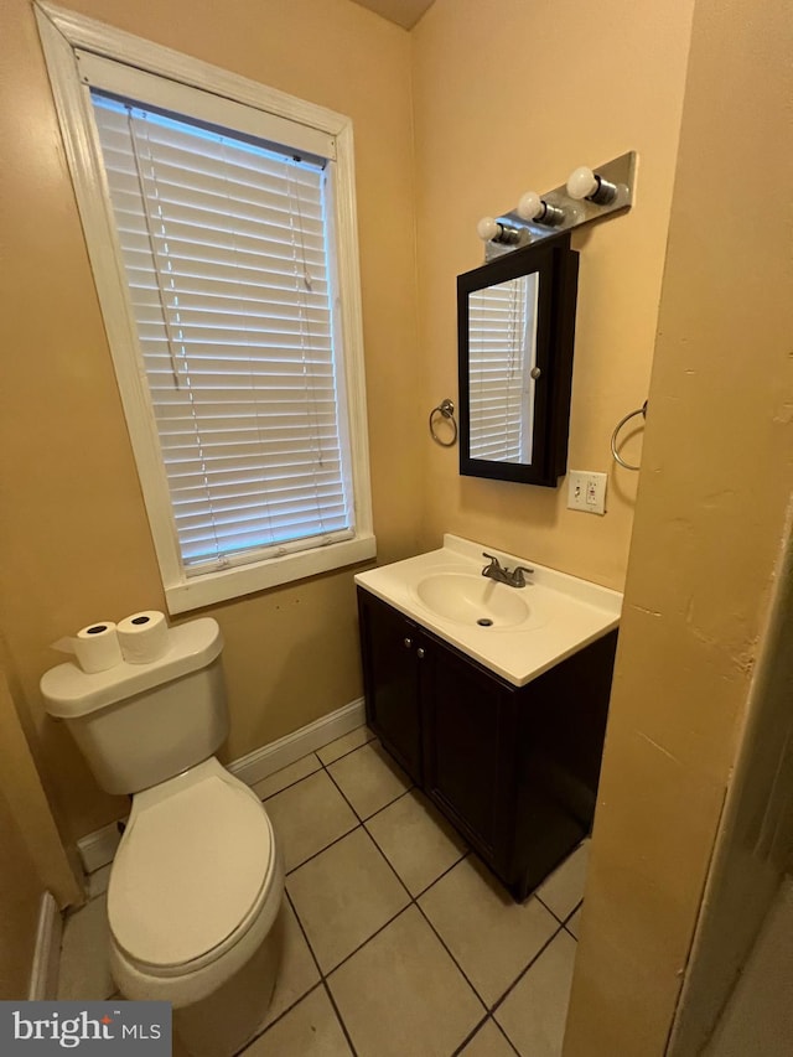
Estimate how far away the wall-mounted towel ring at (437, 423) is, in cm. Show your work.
Opposite edges: (443, 400), (450, 448)
Actual size ~ 19.1 cm
Size in pixels = sqrt((450 - 443)**2 + (448 - 400)**2) = 49 px
Focal length ~ 420 px
Distance from the camera = focal length * actual size / size in pixels = 420 * 19.1 / 49 = 163.7 cm
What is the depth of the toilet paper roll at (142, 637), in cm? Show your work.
Opposite edges: (142, 612), (142, 664)
Actual size ~ 14.3 cm
Size in pixels = 664 - 612 = 52 px
Distance from the camera = focal length * actual size / size in pixels = 420 * 14.3 / 52 = 115.5 cm
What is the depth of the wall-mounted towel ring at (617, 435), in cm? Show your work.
Opposite edges: (646, 399), (635, 472)
Actual size ~ 19.5 cm
Size in pixels = sqrt((646 - 635)**2 + (472 - 399)**2) = 74 px
Distance from the camera = focal length * actual size / size in pixels = 420 * 19.5 / 74 = 110.7 cm
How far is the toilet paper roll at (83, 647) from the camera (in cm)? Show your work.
Opposite edges: (55, 650), (113, 623)
Actual size ~ 17.1 cm
Size in pixels = sqrt((113 - 55)**2 + (650 - 623)**2) = 64 px
Distance from the camera = focal length * actual size / size in pixels = 420 * 17.1 / 64 = 112.2 cm
